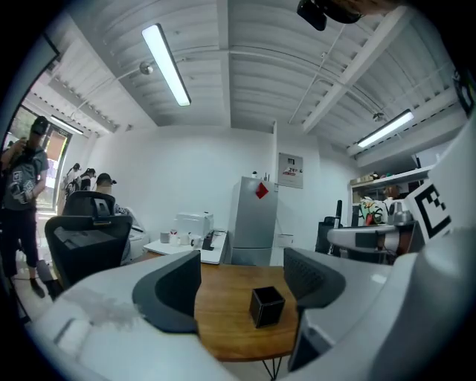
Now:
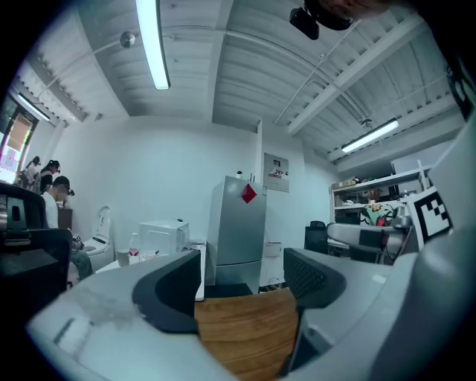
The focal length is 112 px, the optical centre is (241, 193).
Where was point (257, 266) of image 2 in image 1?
[268, 253]
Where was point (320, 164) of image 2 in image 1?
[338, 159]
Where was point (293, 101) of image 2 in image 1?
[304, 101]
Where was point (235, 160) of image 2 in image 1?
[251, 160]
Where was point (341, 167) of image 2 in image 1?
[361, 161]
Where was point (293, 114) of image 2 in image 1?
[306, 113]
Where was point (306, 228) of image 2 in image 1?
[320, 223]
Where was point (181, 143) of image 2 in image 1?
[205, 148]
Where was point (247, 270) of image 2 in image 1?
[258, 255]
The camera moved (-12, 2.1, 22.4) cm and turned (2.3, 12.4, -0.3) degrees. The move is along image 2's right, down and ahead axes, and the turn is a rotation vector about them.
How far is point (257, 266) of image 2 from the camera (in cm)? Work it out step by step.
In image 1: (268, 253)
Lens distortion: too large to triangulate
Depth ~ 104.9 cm
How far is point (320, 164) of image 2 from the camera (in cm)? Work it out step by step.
In image 1: (338, 159)
Lens distortion: too large to triangulate
Depth ~ 230.6 cm
